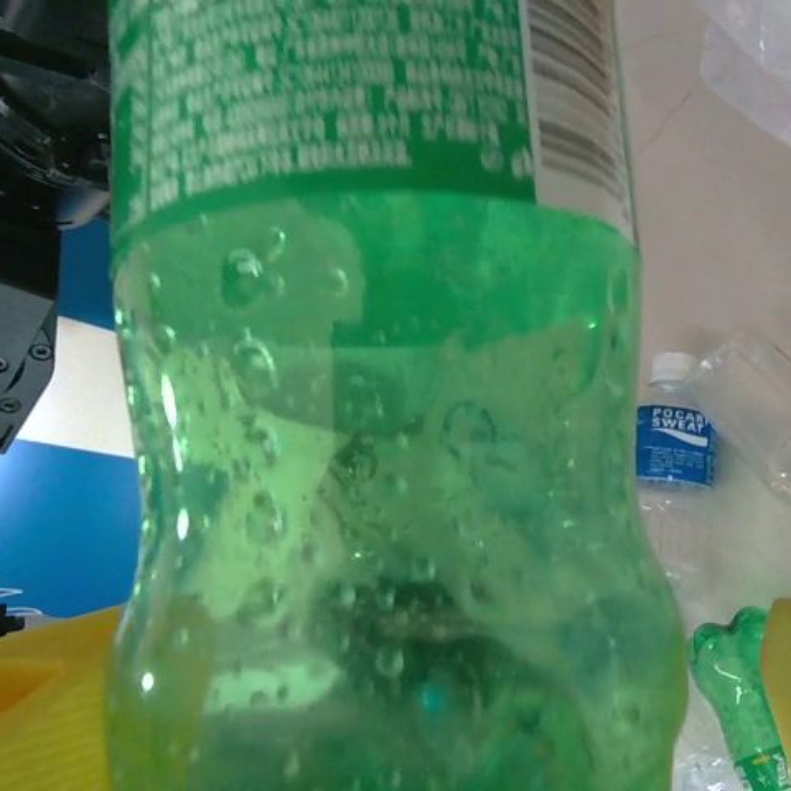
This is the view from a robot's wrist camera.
(1) After exchanging the positions of the green bottle at pixel (402, 589) and the Pocari bottle at pixel (673, 432), would the camera see the Pocari bottle at pixel (673, 432) as the more distant of the two?
Solution: no
(2) Pulled directly away from the camera, would the green bottle at pixel (402, 589) lead the way ahead of the Pocari bottle at pixel (673, 432)?
Solution: no
(3) If the column index for the Pocari bottle at pixel (673, 432) were accidentally copied from the green bottle at pixel (402, 589), would it be too large or too small, with columns numbered left to right?
Solution: too small
(4) If the photo is rotated 180 degrees, on which side of the Pocari bottle at pixel (673, 432) does the green bottle at pixel (402, 589) appear, left or right?
Solution: right
